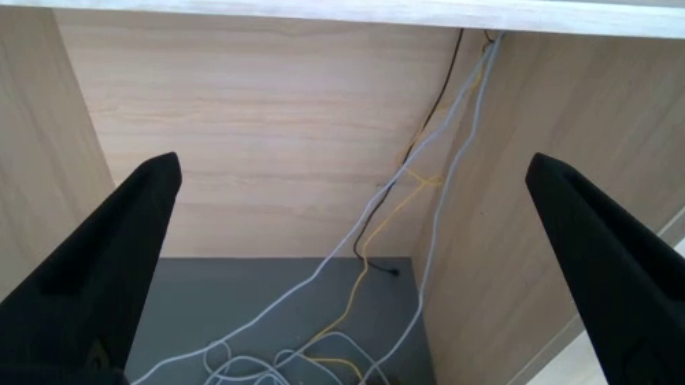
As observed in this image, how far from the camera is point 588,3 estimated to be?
0.257 meters

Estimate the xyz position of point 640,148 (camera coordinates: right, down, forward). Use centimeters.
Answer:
(31.9, -4.7, 50.3)

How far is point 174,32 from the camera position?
749 millimetres

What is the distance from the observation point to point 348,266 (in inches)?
47.74

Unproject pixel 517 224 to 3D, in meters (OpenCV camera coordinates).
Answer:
(0.277, 0.052, 0.742)

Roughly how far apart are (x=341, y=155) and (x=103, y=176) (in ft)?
1.624

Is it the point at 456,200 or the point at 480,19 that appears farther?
the point at 456,200

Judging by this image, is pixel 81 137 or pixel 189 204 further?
pixel 189 204

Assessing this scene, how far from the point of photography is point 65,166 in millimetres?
763

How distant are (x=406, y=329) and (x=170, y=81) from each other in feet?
2.576

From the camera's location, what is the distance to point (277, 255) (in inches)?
48.32

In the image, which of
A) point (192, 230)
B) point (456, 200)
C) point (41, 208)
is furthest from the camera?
point (192, 230)

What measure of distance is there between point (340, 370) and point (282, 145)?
0.536 meters

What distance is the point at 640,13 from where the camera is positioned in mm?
265

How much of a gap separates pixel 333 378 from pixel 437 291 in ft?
1.025

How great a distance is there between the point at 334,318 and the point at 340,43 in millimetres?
663

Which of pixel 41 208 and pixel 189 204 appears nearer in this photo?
pixel 41 208

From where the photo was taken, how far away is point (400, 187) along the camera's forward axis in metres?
1.056

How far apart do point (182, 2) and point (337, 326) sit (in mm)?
986

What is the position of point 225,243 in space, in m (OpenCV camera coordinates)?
(-0.306, 0.135, 1.171)

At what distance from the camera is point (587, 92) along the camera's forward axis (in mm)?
582

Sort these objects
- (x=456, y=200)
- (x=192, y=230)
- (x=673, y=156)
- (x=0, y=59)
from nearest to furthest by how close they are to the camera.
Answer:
(x=673, y=156) → (x=0, y=59) → (x=456, y=200) → (x=192, y=230)

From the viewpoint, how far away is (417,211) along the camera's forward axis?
1126 millimetres
